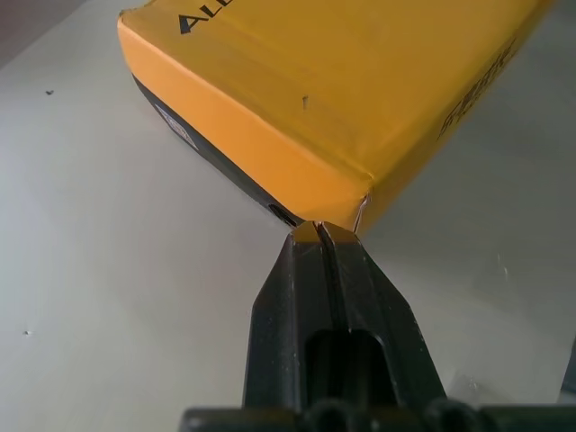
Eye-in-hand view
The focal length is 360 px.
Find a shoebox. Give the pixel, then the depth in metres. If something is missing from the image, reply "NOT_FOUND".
<297, 81>, 0.117 m
